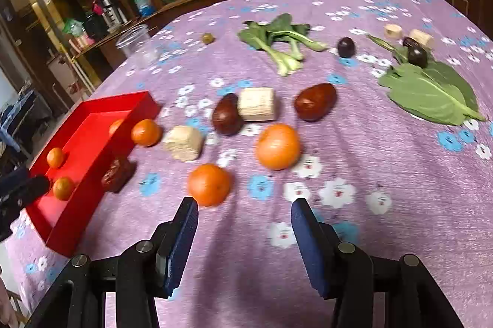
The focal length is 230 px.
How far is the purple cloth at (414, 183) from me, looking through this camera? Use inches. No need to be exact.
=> about 5in
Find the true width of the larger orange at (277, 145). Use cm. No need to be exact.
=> about 3cm
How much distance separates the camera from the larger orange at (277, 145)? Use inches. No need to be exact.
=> about 6in
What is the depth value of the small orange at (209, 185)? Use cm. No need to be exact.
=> about 16cm
